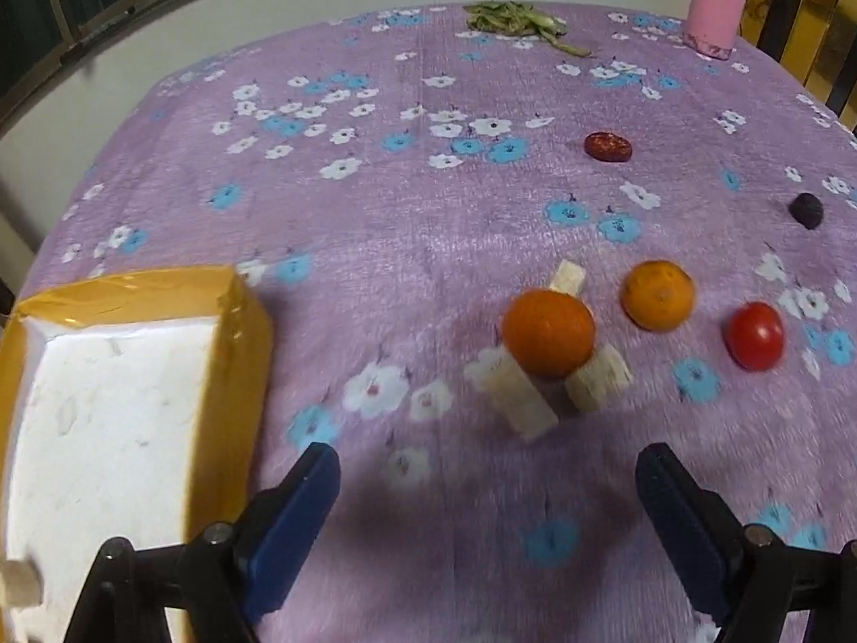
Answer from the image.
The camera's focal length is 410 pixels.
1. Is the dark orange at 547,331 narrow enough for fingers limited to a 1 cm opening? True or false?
false
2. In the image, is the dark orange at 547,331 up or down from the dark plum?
down
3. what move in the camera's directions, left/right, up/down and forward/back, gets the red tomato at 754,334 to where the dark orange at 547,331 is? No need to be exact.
left 9 cm; up 0 cm; back 1 cm
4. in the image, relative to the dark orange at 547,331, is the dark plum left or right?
right
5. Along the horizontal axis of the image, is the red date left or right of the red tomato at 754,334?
left
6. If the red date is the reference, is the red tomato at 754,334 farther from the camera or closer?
closer
